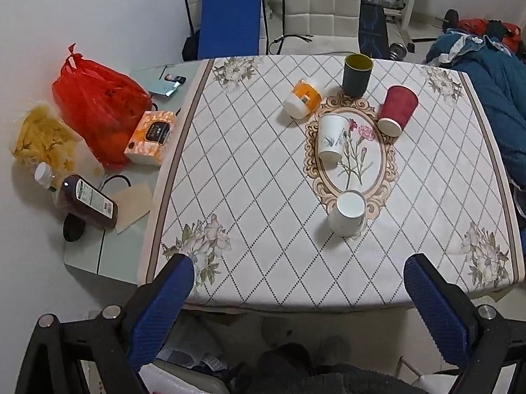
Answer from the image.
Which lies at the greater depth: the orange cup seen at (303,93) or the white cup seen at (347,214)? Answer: The orange cup is the more distant one.
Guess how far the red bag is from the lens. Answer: Its depth is about 510 mm.
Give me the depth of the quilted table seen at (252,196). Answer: Somewhere near 563 mm.
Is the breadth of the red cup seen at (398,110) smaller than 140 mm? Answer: Yes.
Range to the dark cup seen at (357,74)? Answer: 617 mm or so.
